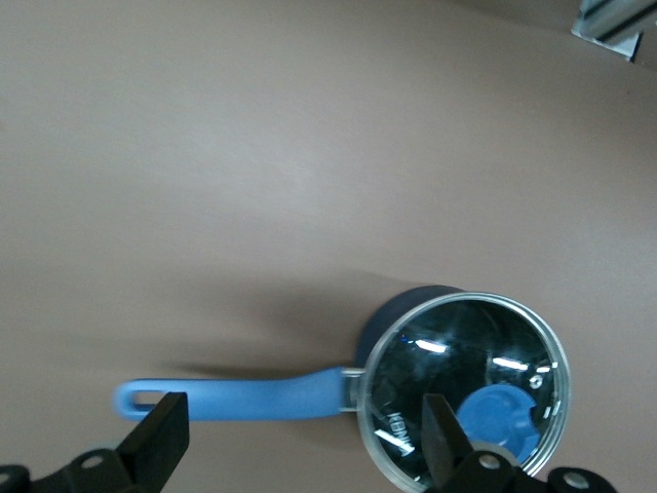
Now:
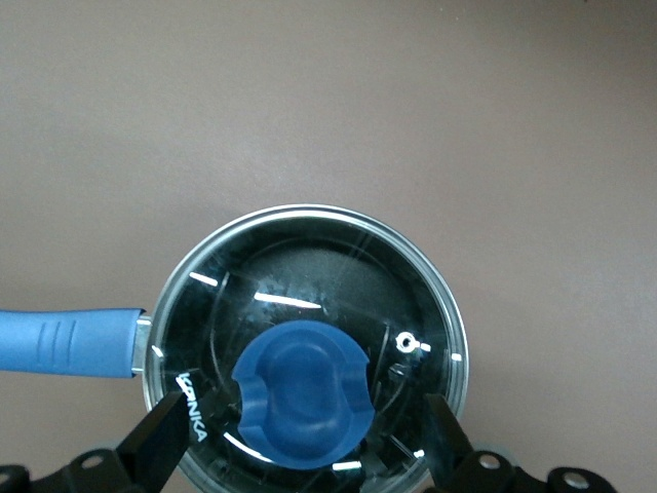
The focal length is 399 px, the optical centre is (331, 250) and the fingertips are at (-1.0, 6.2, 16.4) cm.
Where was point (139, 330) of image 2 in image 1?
[345, 381]
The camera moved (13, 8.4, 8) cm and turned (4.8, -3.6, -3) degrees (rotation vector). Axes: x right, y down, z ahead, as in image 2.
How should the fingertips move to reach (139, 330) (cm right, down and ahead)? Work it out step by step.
Same point in image 1: (345, 381)
Lens distortion: small
Corrected for the turn = (345, 381) rotated by (-4.8, 3.6, 3) degrees = (363, 421)
Shift in x = 363 − 139 = 224 px
Pixels from centre = 363 − 331 = 32 px
Depth = (focal length × move right − pixels from centre × move ahead) / shift = (399 × 13 − 32 × 8) / 224 = (5187 − 256) / 224 = 4931 / 224 = 22.0 cm
Right of the camera = (x − centre x) × depth / focal length = (139 − 331) × 22.0 / 399 = -10.6 cm
Down from the camera = (y − centre y) × depth / focal length = (330 − 250) × 22.0 / 399 = 4.4 cm
Offset = (right, down, depth) − fingertips = (-10.6, 4.4, 22.0) − (-1.0, 6.2, 16.4) = (-9.6, -1.8, 5.6) cm
Between the fingers? no
